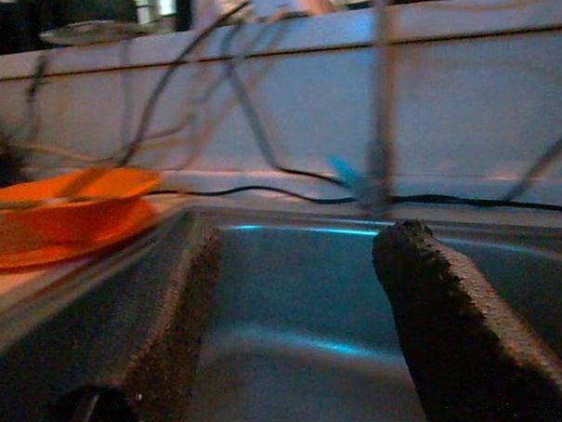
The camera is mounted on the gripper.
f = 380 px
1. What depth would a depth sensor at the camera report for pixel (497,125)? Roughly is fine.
41 cm
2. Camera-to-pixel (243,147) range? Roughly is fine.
53 cm
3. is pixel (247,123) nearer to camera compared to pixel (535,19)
No
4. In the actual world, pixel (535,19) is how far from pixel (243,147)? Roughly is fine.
36 cm
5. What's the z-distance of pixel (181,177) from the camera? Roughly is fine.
58 cm
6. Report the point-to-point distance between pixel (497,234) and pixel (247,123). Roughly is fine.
33 cm
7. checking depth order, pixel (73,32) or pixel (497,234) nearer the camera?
Pixel (497,234)
